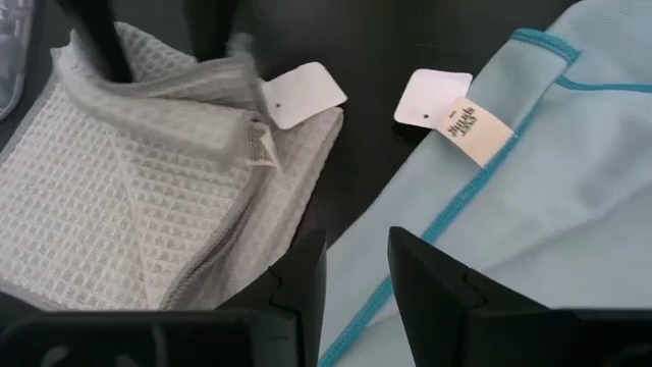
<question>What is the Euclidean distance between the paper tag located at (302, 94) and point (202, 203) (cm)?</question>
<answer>9.3</answer>
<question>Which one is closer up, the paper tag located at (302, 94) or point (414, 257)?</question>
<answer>point (414, 257)</answer>
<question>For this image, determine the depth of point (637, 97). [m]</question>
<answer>0.166</answer>
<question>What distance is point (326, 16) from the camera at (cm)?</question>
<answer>23.8</answer>
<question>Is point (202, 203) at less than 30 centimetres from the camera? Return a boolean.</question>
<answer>True</answer>
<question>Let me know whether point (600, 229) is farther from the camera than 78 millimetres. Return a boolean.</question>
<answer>True</answer>
